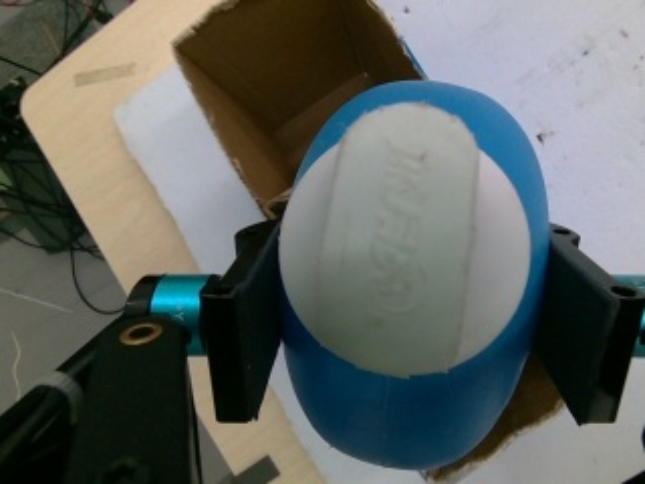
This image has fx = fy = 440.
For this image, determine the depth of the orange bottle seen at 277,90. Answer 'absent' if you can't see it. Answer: absent
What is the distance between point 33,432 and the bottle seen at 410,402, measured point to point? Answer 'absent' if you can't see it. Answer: The estimated distance from the bottle seen at 410,402 to point 33,432 is 6.1cm.
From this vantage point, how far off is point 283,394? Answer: Point 283,394 lies at roughly 38.0cm from the camera.
